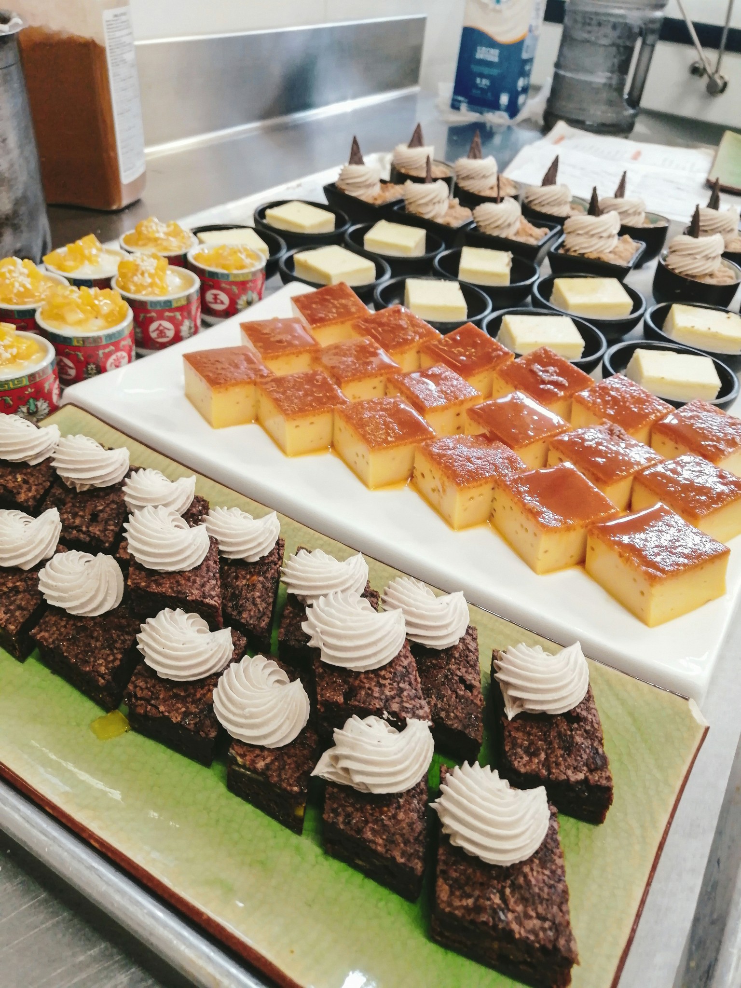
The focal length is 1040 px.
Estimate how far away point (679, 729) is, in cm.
41.7
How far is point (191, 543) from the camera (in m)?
0.446
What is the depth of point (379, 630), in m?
0.412
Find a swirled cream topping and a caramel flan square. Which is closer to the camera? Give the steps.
Swirled cream topping: pixel (491, 815), depth ≈ 36.9 cm
Caramel flan square: pixel (656, 564), depth ≈ 45.5 cm
Comparison: 36.9 < 45.5
Closer: swirled cream topping
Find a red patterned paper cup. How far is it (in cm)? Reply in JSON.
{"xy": [90, 350], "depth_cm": 55.7}
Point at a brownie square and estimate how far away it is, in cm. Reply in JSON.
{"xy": [556, 756], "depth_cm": 40.1}
